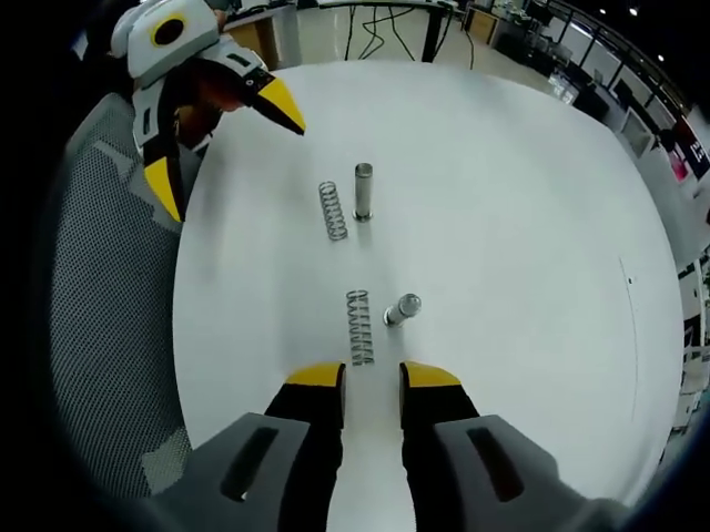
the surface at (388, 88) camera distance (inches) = 11.0
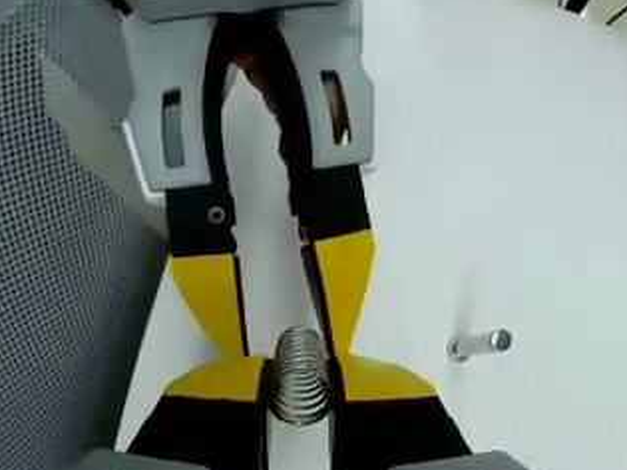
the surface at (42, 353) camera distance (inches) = 7.9
